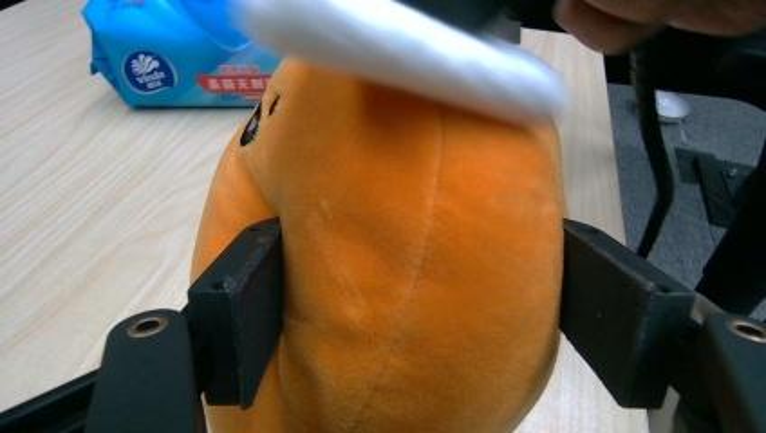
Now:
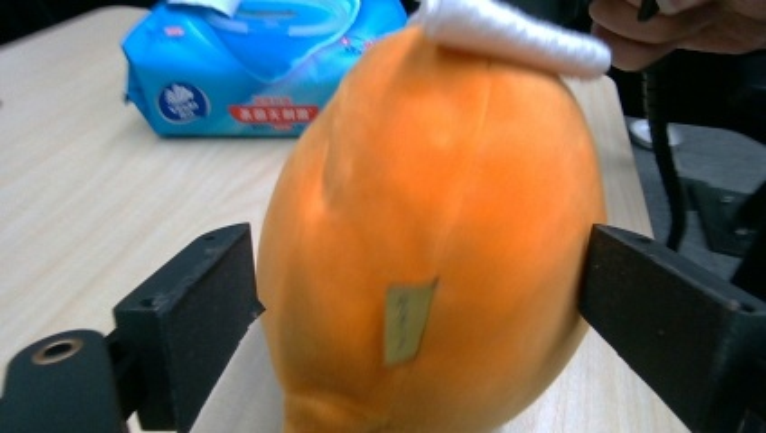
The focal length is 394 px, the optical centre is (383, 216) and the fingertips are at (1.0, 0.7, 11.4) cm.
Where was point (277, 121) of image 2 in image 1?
[246, 91]
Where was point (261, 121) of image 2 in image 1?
[229, 91]
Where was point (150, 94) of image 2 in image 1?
[116, 64]
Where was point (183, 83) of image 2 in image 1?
[148, 52]
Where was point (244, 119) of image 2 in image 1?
[213, 89]
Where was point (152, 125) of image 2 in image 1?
[122, 95]
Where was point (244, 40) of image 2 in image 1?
[207, 6]
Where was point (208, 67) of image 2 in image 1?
[172, 35]
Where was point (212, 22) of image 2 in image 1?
out of view
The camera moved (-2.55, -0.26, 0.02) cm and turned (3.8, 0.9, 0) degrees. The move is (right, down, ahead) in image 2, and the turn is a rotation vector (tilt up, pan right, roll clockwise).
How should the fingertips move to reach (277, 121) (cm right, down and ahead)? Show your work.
Match in image 1: (246, 91)
Lens distortion: small
With the camera's turn undone = (246, 91) rotated by (-3.8, -0.9, 0) degrees = (242, 119)
Parallax in x = 242 - 277 = -35 px
Pixels from centre = 242 - 383 = -141 px
Depth = (focal length * move right - pixels from centre * move ahead) / parallax = (394 * (-2.55) - (-141) * 0.02) / (-35) = (-1004.7 - (-2.82)) / (-35) = -1001.88 / (-35) = 28.6 cm
Right of the camera = (x - centre x) * depth / focal length = (277 - 383) * 28.6 / 394 = -7.7 cm
Down from the camera = (y - centre y) * depth / focal length = (121 - 216) * 28.6 / 394 = -6.9 cm
Offset = (right, down, depth) - fingertips = (-7.7, -6.9, 28.6) - (1.0, 0.7, 11.4) = (-8.7, -7.6, 17.2) cm
If I closed now, would that point be between the fingertips? no
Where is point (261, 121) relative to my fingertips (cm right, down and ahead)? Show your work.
Match in image 1: (229, 91)
Lens distortion: small
With the camera's turn undone = (229, 91) rotated by (-3.8, -0.9, 0) degrees = (225, 119)
Parallax in x = 225 - 261 = -36 px
Pixels from centre = 225 - 383 = -158 px
Depth = (focal length * move right - pixels from centre * move ahead) / parallax = (394 * (-2.55) - (-158) * 0.02) / (-36) = (-1004.7 - (-3.16)) / (-36) = -1001.54 / (-36) = 27.8 cm
Right of the camera = (x - centre x) * depth / focal length = (261 - 383) * 27.8 / 394 = -8.6 cm
Down from the camera = (y - centre y) * depth / focal length = (121 - 216) * 27.8 / 394 = -6.7 cm
Offset = (right, down, depth) - fingertips = (-8.6, -6.7, 27.8) - (1.0, 0.7, 11.4) = (-9.6, -7.4, 16.4) cm
If I closed now, would that point be between the fingertips? no
